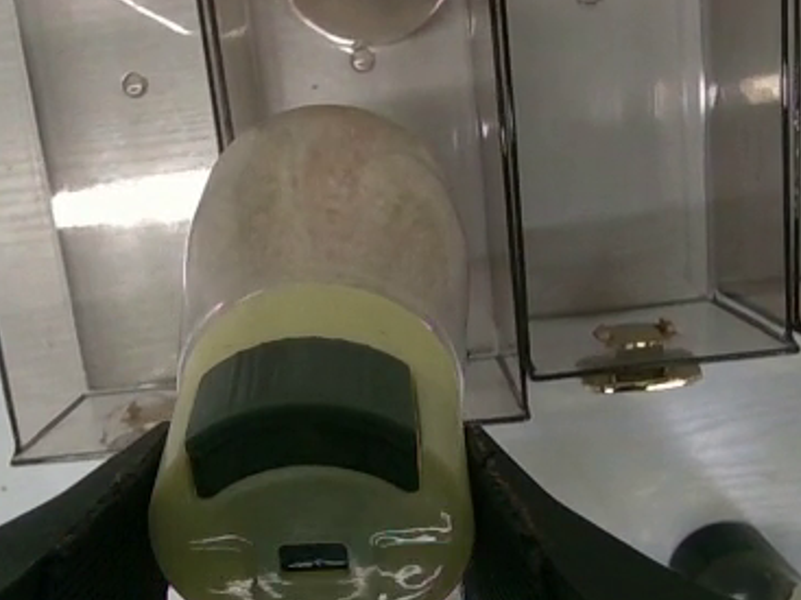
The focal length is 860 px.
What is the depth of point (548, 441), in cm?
32.6
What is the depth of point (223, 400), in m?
0.11
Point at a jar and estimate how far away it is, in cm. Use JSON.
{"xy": [311, 500], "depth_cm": 11.0}
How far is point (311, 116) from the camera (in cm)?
18.7
